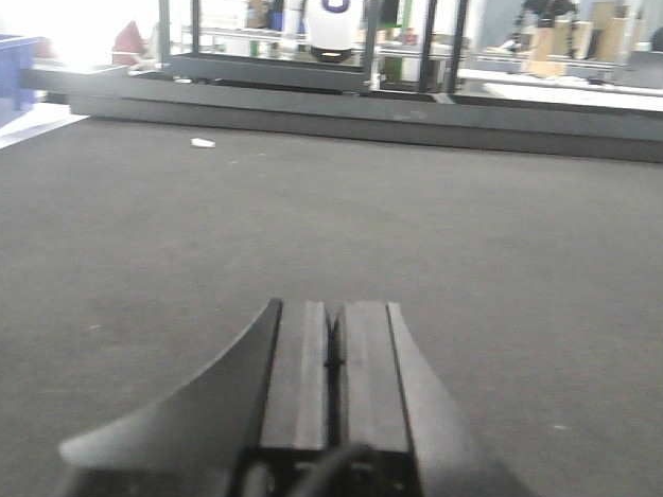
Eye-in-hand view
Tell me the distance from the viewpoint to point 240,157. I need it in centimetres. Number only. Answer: 81.3
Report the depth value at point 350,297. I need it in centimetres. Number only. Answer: 44.2
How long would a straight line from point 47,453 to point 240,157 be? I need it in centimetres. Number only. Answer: 59.7
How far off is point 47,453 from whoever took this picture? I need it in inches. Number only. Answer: 10.6
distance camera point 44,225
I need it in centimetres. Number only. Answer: 52.6
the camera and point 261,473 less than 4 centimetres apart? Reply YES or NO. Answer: NO
